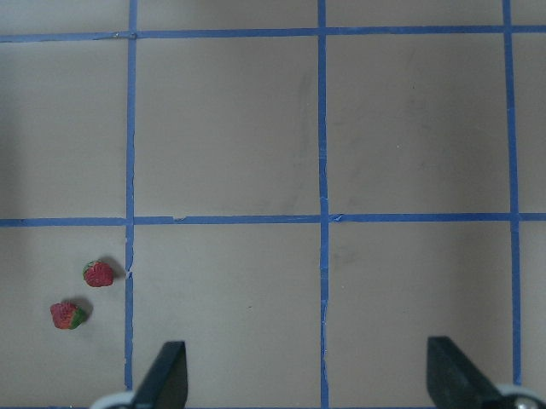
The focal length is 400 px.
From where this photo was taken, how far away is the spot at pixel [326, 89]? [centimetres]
It's roughly 50 centimetres from the lens.

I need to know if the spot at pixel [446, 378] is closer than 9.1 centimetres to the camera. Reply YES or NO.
NO.

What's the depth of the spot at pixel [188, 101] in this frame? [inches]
Somewhere near 20 inches.

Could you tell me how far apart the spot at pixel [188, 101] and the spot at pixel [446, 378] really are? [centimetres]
Approximately 45 centimetres.

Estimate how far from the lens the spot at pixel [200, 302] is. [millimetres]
Close to 493 millimetres.

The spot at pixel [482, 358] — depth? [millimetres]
About 488 millimetres.

